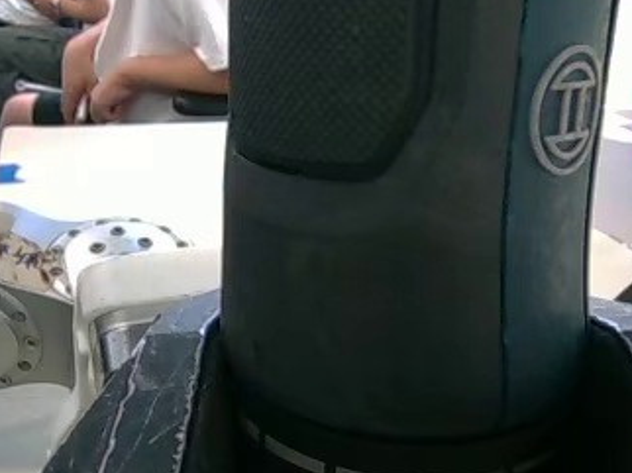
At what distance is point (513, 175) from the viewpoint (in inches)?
2.48

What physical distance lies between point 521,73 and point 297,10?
0.062ft

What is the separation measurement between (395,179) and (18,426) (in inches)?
11.42

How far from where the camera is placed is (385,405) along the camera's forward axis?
6.9cm

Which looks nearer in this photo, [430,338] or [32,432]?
[430,338]

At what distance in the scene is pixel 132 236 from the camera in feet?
0.941

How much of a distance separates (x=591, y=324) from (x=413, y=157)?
0.097 ft

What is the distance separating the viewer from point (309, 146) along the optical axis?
0.214 ft

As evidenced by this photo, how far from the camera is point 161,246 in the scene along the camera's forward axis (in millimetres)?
284

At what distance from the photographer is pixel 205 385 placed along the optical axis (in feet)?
0.230

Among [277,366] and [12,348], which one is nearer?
[277,366]

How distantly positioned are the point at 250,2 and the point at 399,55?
0.051 feet

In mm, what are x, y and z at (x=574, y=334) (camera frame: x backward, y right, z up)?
(-72, 25, -9)

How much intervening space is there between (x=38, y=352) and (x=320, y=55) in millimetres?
242

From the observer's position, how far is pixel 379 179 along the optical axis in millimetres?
63

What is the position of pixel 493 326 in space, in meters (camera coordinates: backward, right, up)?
(-0.066, 0.015, -0.008)

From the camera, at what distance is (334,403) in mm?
70

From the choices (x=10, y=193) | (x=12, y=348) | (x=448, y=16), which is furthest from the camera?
(x=10, y=193)

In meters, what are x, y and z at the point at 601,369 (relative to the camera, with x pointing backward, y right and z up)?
(-0.073, 0.028, -0.013)

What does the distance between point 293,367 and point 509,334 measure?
0.065ft

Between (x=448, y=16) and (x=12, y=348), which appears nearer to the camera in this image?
(x=448, y=16)

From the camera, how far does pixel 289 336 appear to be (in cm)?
7.1

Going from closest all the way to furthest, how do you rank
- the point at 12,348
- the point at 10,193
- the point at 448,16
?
1. the point at 448,16
2. the point at 12,348
3. the point at 10,193
